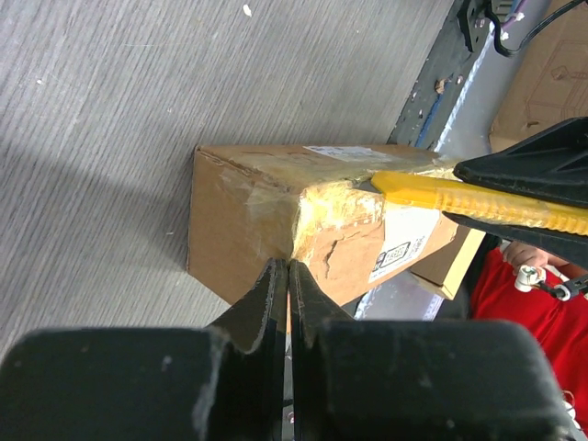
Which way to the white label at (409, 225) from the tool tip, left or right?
right

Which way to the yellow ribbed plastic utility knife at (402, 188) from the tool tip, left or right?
right

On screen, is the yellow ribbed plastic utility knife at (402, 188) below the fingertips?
no

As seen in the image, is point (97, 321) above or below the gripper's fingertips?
below

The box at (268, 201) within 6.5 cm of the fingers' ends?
yes

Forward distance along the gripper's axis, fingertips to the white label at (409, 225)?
54 mm

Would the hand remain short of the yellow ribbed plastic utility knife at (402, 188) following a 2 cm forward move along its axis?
yes

